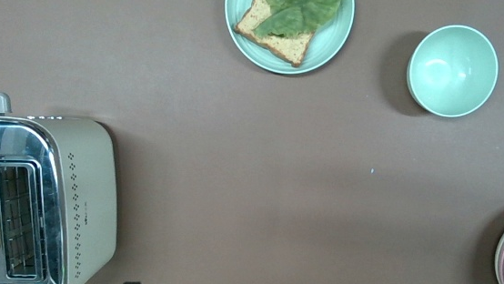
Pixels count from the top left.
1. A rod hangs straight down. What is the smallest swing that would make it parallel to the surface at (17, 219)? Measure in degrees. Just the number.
32
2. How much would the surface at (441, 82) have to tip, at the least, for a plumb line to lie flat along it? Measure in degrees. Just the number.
86
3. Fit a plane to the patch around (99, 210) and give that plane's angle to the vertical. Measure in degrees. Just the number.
0
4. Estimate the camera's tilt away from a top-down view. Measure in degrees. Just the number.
3
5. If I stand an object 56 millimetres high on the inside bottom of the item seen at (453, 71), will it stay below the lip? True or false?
False
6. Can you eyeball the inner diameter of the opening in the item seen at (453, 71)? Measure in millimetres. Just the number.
127
